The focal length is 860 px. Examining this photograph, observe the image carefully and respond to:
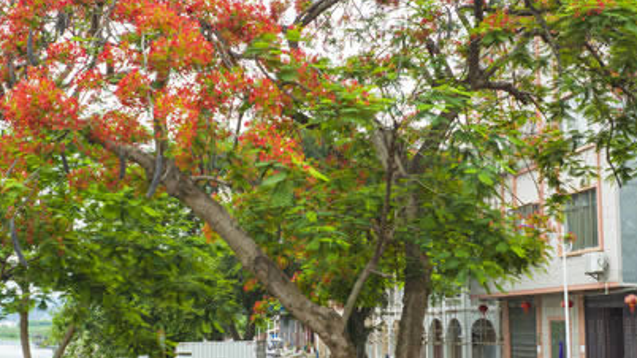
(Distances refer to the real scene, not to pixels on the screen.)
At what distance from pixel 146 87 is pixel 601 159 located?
26.7 metres

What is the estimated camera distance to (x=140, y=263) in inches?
619

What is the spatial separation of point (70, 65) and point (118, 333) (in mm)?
10970

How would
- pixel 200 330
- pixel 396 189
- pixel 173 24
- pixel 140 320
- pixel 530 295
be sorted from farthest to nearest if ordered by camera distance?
1. pixel 530 295
2. pixel 200 330
3. pixel 140 320
4. pixel 396 189
5. pixel 173 24

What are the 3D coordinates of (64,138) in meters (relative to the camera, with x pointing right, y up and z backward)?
(-3.20, 0.51, -10.77)

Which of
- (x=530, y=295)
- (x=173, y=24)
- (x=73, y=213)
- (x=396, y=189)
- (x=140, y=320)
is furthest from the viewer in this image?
(x=530, y=295)

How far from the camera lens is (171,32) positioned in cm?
1002

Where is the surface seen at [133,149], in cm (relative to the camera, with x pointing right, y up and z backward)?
(-246, 39, -1140)

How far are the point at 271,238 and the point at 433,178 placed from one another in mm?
2913

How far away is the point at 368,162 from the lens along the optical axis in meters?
13.3

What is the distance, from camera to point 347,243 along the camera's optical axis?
11969mm

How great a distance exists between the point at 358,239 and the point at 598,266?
70.7 ft

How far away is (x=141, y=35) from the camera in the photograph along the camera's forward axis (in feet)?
33.3

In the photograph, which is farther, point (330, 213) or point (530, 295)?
point (530, 295)

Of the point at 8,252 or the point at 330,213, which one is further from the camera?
the point at 8,252

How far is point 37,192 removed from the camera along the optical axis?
1286 cm

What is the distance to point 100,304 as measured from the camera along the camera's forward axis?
55.1 ft

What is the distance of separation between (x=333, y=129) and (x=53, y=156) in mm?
4066

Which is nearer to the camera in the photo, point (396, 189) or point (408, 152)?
point (396, 189)

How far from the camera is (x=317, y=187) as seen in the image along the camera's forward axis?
11.8 metres

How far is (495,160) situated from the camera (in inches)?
407

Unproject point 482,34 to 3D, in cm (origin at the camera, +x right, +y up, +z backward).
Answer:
(239, 211, -1261)

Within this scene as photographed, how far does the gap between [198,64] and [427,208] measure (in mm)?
4006
